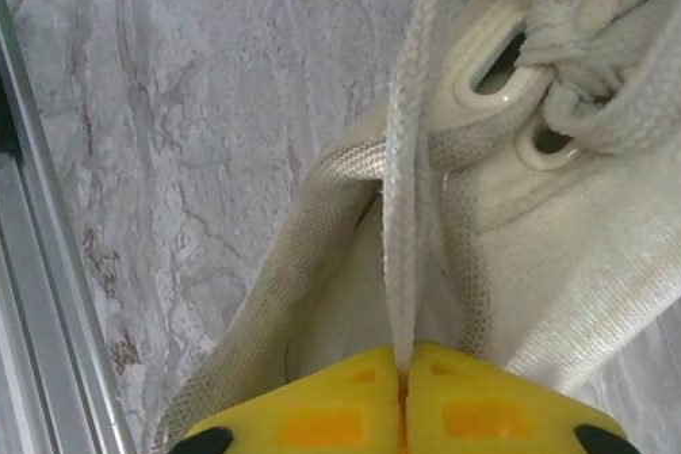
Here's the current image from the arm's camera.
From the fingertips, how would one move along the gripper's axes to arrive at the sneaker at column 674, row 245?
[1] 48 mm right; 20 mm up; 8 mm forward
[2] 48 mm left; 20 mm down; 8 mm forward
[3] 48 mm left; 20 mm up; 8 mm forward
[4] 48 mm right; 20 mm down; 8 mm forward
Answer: [1]
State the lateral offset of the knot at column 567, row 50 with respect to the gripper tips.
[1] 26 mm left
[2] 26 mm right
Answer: [2]
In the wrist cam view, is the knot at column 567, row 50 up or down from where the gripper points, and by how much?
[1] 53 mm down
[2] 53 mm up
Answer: [2]
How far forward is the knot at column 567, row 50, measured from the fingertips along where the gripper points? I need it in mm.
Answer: 13 mm
